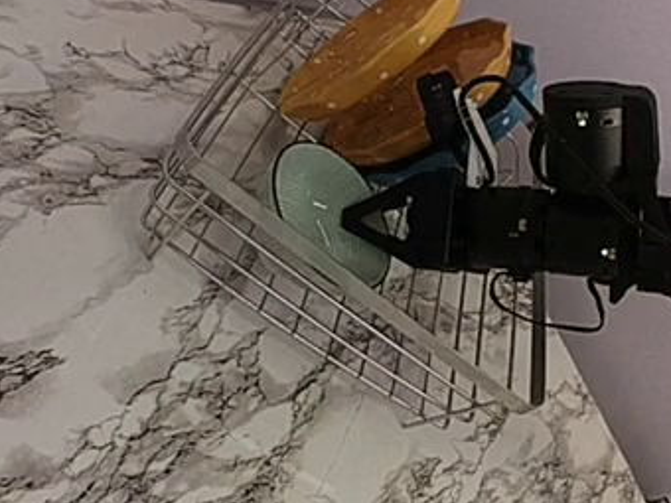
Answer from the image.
> distance camera the spot at pixel <480, 97>
(in mm)
504
> What distance separates the spot at pixel <95, 68> from the camera, in mm?
496
> From the camera's point of view, how much farther is the spot at pixel <273, 363> than the spot at pixel <555, 115>, in mm?
94
> How far apart are the spot at pixel <498, 490> and the spot at pixel <555, 115> in real space, point to point, in mm?
334
> Is the spot at pixel <498, 490> out past 300 mm from the camera? Answer yes or no.
Yes.
> Compute the depth of the spot at pixel <275, 332> in camera coordinates. (in mm)
477
> Camera-to-spot at pixel <435, 478> range, in mm?
498
